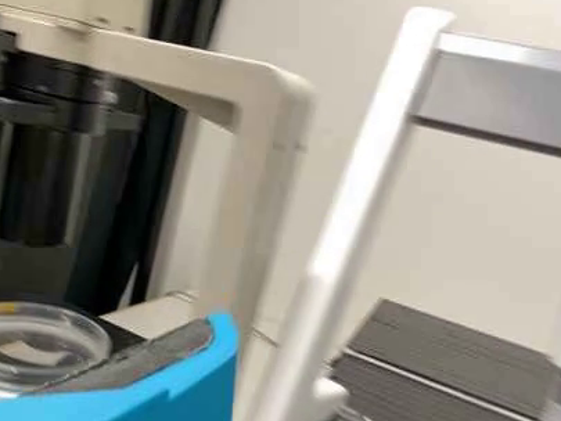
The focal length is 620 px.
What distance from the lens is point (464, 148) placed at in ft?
3.208

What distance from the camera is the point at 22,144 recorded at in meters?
0.366

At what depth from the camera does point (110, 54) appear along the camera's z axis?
335 millimetres

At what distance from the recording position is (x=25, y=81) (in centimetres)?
35.5

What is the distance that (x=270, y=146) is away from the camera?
306 mm

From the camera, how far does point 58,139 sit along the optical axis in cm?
36.8

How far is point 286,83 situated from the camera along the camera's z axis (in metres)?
0.302
